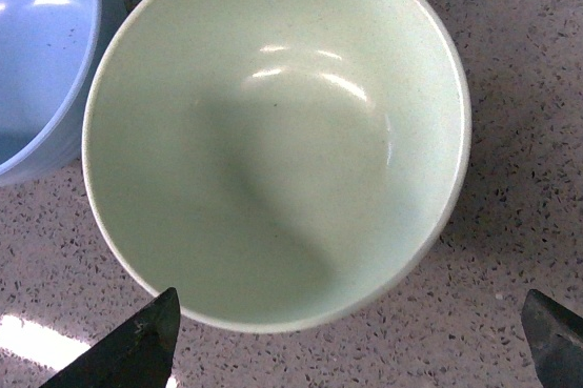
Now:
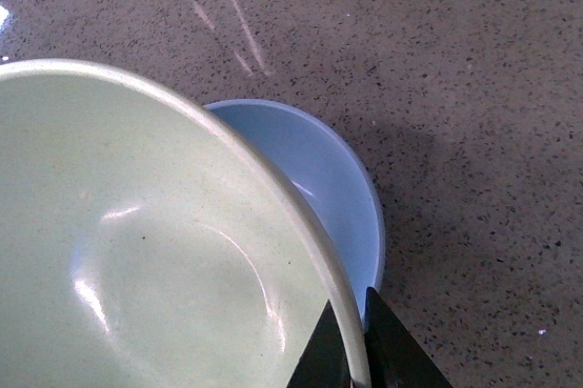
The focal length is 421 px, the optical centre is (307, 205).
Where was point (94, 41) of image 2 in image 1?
out of view
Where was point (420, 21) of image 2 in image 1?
out of view
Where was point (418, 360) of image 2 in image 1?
on the gripper
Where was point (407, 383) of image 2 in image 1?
on the gripper
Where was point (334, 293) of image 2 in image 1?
moved
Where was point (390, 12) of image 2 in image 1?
out of view
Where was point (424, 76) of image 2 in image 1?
out of view
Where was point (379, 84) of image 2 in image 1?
out of view
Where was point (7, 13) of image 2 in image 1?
out of view
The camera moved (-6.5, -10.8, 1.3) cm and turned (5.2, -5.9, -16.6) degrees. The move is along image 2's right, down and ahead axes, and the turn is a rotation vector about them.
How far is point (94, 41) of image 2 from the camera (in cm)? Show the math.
Same point in image 1: out of view, so can't triangulate
Depth by eye: about 30.3 cm
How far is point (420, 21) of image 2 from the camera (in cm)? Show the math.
Same point in image 1: out of view, so can't triangulate
Depth by eye: about 24.4 cm
